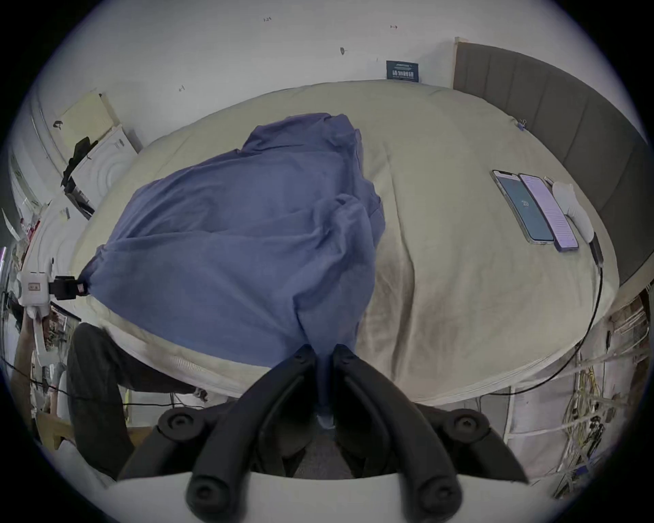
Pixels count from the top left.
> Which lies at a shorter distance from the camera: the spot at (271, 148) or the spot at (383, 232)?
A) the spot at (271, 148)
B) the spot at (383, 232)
B) the spot at (383, 232)
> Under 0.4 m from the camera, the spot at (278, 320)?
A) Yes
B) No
A) Yes
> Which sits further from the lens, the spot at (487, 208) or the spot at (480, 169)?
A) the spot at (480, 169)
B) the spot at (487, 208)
A) the spot at (480, 169)
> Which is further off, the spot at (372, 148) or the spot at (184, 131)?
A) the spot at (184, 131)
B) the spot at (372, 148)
A) the spot at (184, 131)
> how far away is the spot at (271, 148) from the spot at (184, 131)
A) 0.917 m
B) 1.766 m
A) 0.917 m
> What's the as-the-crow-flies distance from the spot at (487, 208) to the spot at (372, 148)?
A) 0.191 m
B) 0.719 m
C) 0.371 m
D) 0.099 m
A) 0.191 m
